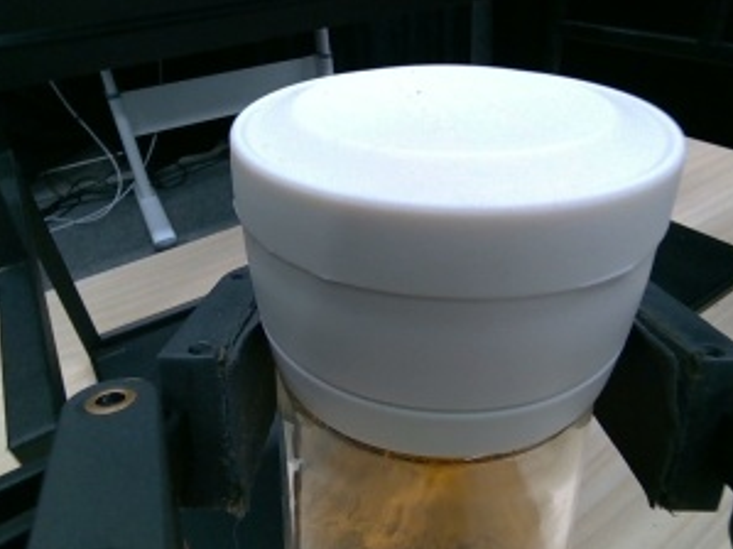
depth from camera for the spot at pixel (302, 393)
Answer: 69 mm.
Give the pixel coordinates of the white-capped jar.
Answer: (454, 248)
